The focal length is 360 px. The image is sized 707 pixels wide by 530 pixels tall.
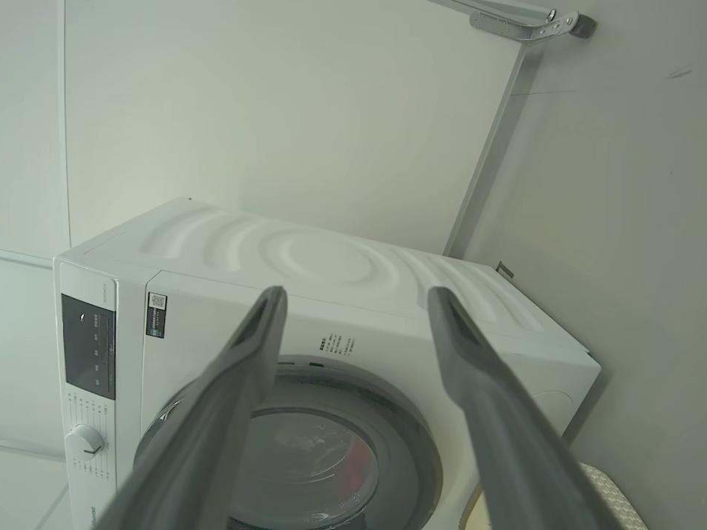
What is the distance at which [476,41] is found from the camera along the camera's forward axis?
3.106ft

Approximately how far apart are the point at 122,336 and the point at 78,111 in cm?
79.6

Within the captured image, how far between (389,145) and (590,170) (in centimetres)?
49.0

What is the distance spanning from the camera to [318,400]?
1.660 feet

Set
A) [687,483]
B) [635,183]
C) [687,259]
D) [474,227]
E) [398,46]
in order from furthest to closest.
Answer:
[474,227] > [398,46] > [635,183] > [687,259] > [687,483]

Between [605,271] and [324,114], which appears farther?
[324,114]

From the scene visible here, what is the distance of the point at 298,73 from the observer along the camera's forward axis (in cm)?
94.4

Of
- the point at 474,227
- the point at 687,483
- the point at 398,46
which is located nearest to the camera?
the point at 687,483

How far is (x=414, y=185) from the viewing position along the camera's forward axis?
1054 mm

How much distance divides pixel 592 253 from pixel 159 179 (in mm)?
1053

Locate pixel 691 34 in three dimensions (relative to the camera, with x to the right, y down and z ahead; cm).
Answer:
(51.5, -35.4, 55.3)

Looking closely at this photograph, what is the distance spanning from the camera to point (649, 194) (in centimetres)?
56.7

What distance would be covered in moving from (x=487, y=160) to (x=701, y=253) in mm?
699

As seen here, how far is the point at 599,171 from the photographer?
68.4 cm

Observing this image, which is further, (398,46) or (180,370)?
(398,46)

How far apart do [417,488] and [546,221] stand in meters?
0.61

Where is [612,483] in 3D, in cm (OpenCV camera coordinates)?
(37.0, 31.1, 48.3)

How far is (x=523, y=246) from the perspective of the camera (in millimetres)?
872

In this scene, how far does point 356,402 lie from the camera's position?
48.9 cm

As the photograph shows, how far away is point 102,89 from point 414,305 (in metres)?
0.97

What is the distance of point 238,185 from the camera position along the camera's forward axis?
102.4 centimetres

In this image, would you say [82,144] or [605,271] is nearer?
[605,271]

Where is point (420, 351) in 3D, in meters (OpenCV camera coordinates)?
(0.095, 0.122, 0.499)
